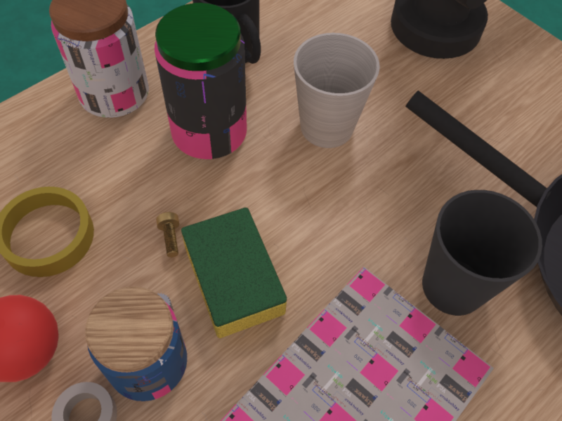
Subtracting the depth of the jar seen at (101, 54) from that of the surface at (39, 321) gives -100 mm.
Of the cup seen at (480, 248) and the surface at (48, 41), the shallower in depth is the cup seen at (480, 248).
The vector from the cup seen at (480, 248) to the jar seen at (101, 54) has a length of 426 mm.
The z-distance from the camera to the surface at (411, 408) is 506 mm.
